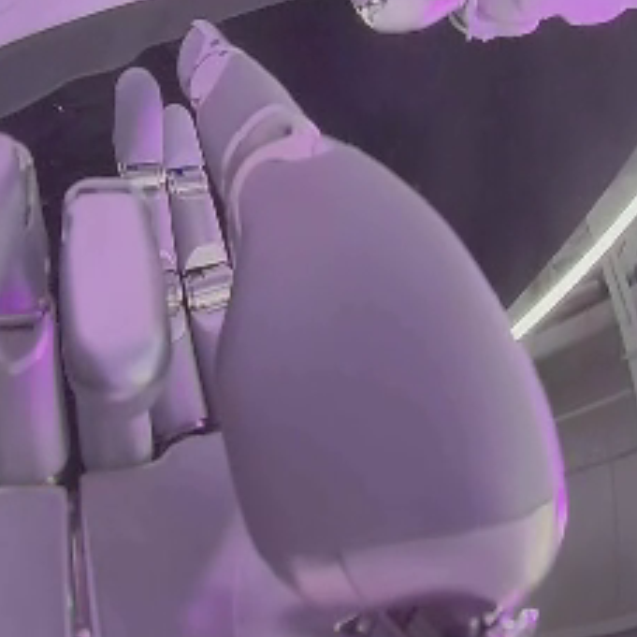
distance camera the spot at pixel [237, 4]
approximately 0.386 m
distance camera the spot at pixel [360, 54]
approximately 0.774 m
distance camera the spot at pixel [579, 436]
approximately 2.210 m
